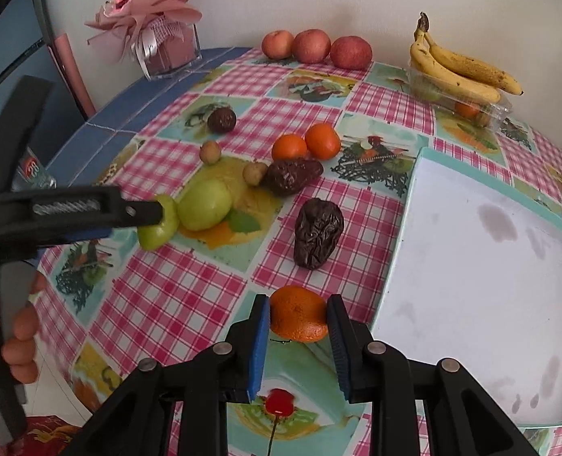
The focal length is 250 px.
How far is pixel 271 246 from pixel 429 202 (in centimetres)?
15.7

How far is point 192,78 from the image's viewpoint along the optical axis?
42.8cm

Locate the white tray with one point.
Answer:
(402,243)

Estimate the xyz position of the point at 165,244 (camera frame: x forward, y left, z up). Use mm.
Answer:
(217, 109, -15)

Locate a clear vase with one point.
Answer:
[166, 44]

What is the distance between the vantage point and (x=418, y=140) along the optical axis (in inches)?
10.17

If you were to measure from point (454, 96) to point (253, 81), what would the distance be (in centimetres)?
32.3

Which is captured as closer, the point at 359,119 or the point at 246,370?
the point at 246,370

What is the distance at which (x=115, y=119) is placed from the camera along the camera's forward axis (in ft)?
1.281

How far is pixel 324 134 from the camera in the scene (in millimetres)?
230

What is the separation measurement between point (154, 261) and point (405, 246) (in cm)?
22.4

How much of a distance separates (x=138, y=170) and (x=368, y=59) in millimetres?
427

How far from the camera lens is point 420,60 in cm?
26.1

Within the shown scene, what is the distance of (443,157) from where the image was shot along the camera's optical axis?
0.208 meters

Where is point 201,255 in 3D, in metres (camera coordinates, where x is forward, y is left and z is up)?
(0.207, 0.069, -0.023)

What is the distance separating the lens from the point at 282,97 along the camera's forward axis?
32.8cm

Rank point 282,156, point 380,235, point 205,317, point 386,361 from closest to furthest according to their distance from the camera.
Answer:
point 386,361, point 205,317, point 380,235, point 282,156

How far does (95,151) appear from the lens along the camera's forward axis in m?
0.339

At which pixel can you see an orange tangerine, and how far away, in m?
(299,318), 0.110 m

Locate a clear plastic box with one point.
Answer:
[475, 112]

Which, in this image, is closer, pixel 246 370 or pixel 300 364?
pixel 246 370
